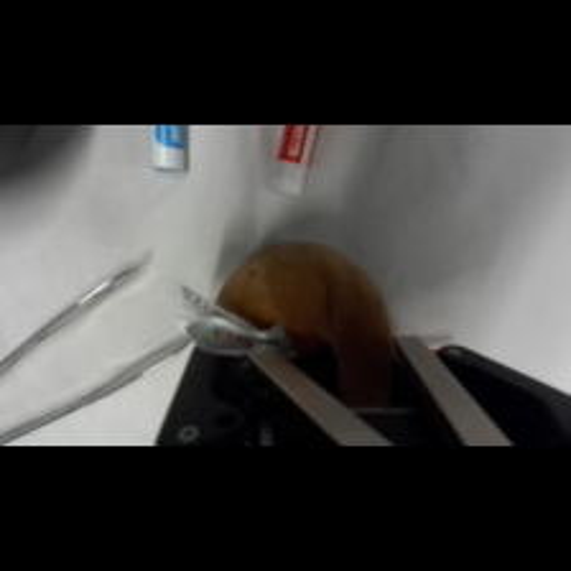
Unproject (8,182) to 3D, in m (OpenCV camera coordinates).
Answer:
(-0.154, -0.060, 0.171)

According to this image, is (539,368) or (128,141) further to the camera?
(539,368)

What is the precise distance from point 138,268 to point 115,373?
0.073 meters

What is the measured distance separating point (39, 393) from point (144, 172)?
162 millimetres

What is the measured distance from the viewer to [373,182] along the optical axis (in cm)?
17.1

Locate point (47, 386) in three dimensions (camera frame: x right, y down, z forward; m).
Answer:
(-0.157, 0.064, 0.202)

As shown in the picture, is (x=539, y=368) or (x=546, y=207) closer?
(x=546, y=207)

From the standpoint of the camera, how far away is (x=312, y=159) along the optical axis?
0.549 feet

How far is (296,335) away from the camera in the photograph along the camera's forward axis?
0.116m

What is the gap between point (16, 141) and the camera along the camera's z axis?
15.0cm

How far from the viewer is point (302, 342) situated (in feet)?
0.382

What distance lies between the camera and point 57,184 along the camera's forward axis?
17.2cm

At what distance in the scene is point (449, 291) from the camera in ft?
0.609

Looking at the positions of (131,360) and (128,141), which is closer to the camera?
(128,141)

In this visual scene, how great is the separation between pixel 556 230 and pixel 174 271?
0.223 metres

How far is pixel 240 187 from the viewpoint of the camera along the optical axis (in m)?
0.172

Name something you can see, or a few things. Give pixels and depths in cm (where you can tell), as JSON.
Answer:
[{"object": "blue-and-white tube", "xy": [169, 146], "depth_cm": 15.4}, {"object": "red-and-white tube", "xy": [296, 159], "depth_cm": 15.6}, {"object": "potato", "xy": [312, 307]}, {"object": "white table", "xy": [485, 230], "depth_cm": 17.7}]

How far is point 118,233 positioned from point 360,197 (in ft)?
0.459
